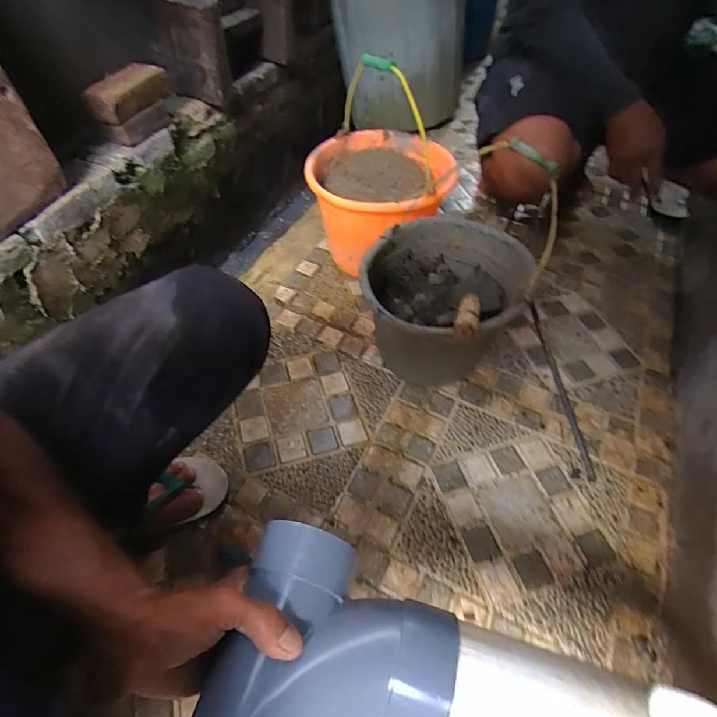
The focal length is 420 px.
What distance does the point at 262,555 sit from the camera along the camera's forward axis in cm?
35.6

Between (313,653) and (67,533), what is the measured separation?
0.208m

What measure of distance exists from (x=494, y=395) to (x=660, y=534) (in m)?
0.317

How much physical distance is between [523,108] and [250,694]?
1.057m

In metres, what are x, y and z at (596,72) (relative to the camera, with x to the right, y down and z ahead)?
(0.453, -0.545, 0.838)

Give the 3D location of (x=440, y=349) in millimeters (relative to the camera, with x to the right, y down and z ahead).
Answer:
(165, -17, 857)

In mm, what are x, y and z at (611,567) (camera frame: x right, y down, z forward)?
(364, 302, 606)

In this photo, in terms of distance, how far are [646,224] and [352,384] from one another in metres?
0.949

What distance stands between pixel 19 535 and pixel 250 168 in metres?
1.143

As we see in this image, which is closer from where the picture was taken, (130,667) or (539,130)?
(130,667)

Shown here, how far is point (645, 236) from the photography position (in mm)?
1112

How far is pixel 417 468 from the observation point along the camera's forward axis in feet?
2.232

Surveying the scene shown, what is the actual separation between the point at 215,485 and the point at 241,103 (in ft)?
3.166

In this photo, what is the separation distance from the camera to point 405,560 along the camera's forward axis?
0.593 meters

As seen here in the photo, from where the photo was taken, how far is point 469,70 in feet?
5.373

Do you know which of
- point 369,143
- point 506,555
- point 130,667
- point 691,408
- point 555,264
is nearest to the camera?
point 130,667

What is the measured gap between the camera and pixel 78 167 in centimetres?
82.0

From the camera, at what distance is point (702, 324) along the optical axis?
2.777ft

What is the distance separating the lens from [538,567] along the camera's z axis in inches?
23.54

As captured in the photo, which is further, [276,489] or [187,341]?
[276,489]

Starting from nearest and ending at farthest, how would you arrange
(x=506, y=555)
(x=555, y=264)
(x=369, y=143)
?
(x=506, y=555)
(x=369, y=143)
(x=555, y=264)

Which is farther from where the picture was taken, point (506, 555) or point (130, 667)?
point (506, 555)

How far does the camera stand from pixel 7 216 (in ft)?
2.268
